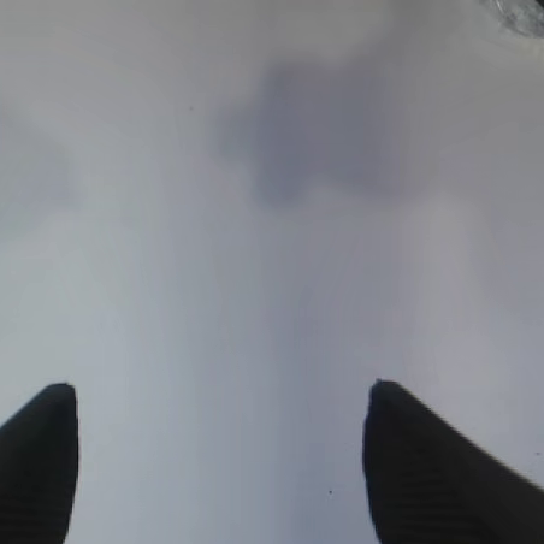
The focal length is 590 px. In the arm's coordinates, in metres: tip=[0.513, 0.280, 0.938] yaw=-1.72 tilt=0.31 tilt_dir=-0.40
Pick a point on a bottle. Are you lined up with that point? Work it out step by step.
Bottle: pixel (542, 18)
Going straight down, the gripper lands at: (189, 313)
Offset right in the image ≈ 0.154 m
Offset up in the image ≈ 0.132 m
Image right, in the arm's axes = (cos(yaw), sin(yaw)) = (cos(-1.72), sin(-1.72)) = (-0.149, -0.989)
Image up, in the arm's axes = (-sin(yaw), cos(yaw)) = (0.989, -0.149)
Move = offset right × image right + offset up × image up = 0.154 × (-0.149, -0.989) + 0.132 × (0.989, -0.149) = (0.108, -0.172) m
New position = tip + move = (0.513, 0.280) + (0.108, -0.172) = (0.621, 0.108) m
Length of the move = √(0.108² + (-0.172)²) = 0.203 m
Lined up (within 0.02 m)? 0.203 ≥ 0.02, so no
